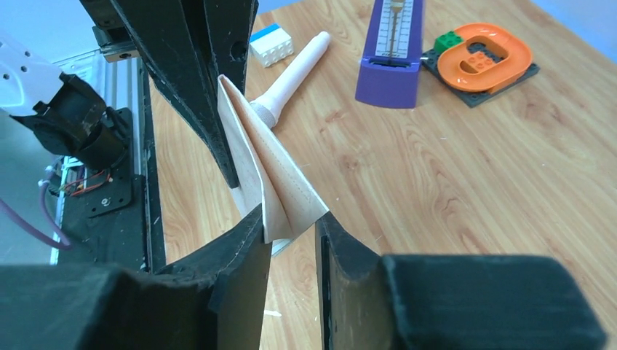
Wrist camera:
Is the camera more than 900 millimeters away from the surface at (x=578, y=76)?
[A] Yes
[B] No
B

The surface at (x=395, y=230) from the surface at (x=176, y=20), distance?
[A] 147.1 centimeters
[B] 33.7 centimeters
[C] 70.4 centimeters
B

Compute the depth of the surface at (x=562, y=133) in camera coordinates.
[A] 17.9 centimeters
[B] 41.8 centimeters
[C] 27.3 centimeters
B

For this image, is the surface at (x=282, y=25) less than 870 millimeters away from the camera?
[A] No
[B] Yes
B

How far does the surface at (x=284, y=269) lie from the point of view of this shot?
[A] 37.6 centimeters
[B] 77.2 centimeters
A

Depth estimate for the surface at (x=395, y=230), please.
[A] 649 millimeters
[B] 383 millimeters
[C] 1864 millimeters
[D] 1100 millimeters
B

